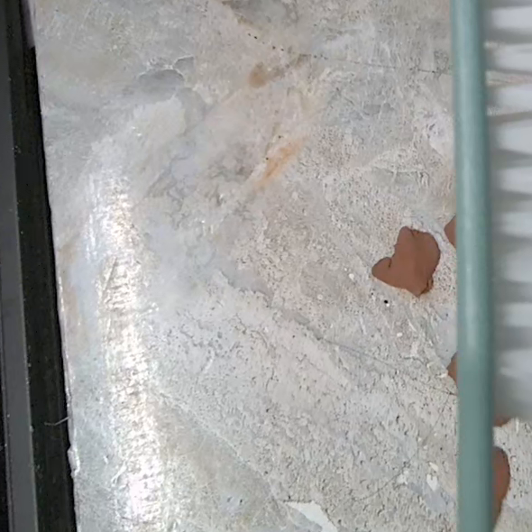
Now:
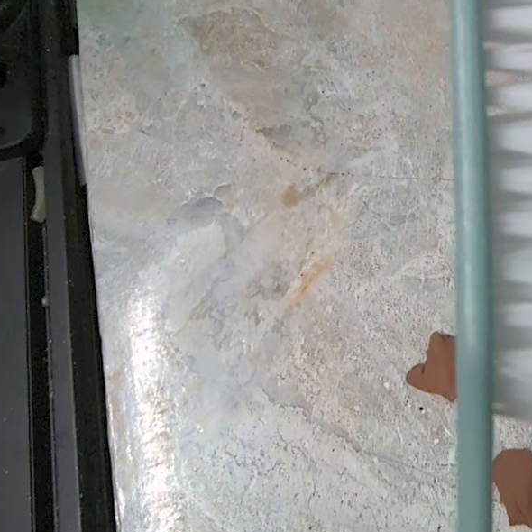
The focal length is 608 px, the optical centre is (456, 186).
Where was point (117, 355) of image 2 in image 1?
[68, 227]
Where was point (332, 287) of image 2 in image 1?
[299, 173]
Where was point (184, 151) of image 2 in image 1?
[143, 17]
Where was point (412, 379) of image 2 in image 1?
[378, 272]
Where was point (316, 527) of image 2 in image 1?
[273, 409]
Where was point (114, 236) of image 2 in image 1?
[64, 103]
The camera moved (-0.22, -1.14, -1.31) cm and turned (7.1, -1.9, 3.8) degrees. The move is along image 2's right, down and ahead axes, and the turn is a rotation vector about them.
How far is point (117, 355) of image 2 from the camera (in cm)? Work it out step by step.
Match in image 1: (68, 227)
Lens distortion: small, but non-square pixels can throw off triangulation
Depth by eye ≈ 27.4 cm
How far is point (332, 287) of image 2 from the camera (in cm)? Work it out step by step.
Match in image 1: (299, 173)
Lens distortion: small, but non-square pixels can throw off triangulation
Depth by eye ≈ 28.7 cm
